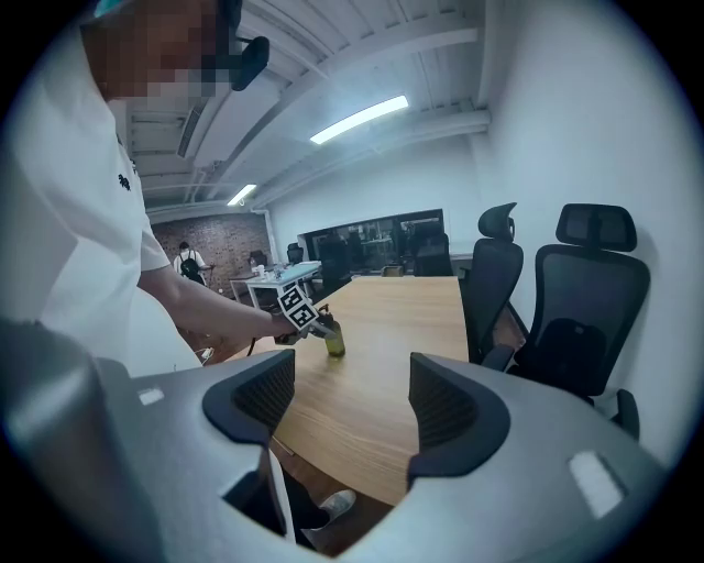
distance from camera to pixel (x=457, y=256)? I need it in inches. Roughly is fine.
about 63 in
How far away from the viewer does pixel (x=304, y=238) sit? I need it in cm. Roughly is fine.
about 389 cm
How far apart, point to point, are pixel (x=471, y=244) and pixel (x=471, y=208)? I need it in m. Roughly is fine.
about 0.54 m
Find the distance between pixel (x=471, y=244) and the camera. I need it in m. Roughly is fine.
about 2.17 m
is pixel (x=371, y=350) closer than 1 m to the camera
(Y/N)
Y
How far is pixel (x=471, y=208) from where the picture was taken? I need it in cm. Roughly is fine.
about 201 cm
